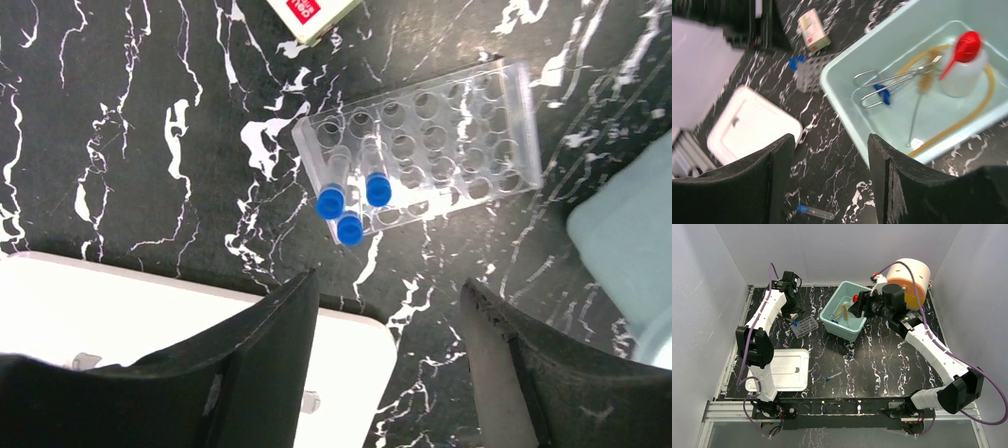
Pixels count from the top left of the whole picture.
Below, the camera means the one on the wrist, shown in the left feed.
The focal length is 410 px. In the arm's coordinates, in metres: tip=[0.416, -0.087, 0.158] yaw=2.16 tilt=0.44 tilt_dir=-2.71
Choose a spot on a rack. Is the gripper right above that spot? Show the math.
Rack: at (453, 132)
Spot straight below the gripper: (373, 169)
Error right in the picture ~ 0.049 m
Error up in the picture ~ 0.027 m
Picture right, in the arm's axes = (cos(yaw), sin(yaw)) = (cos(2.16), sin(2.16)) = (-0.556, 0.831)
Picture up, in the arm's axes = (-sin(yaw), cos(yaw)) = (-0.831, -0.556)
Move = error right * picture right + error up * picture up = 0.049 * (-0.556, 0.831) + 0.027 * (-0.831, -0.556) = (-0.050, 0.026) m
Goal = tip + move = (0.416, -0.087) + (-0.050, 0.026) = (0.366, -0.061) m
Length of the move = sqrt((-0.050)**2 + 0.026**2) = 0.056 m
Lined up (within 0.02 m)? 0.056 >= 0.02, so no
